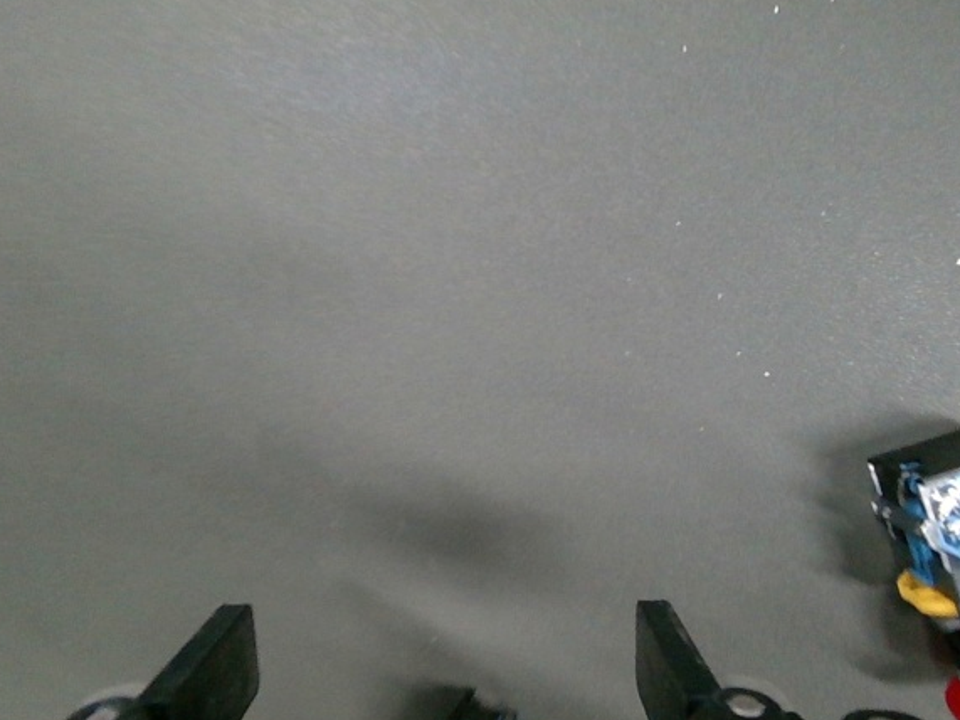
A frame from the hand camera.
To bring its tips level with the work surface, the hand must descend 0.03 metres.
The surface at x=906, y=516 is 0.02 metres above the work surface.
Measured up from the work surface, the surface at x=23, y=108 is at 0.00 metres.
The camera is 0.19 metres above the work surface.
